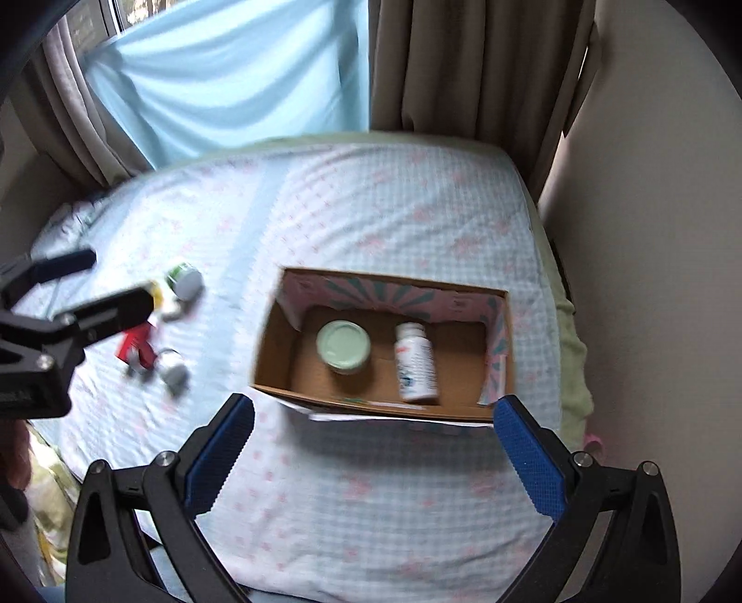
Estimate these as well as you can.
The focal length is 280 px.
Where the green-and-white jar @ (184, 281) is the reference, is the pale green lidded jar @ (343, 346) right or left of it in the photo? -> right
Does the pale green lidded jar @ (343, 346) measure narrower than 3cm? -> no
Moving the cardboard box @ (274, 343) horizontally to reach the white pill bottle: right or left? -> right
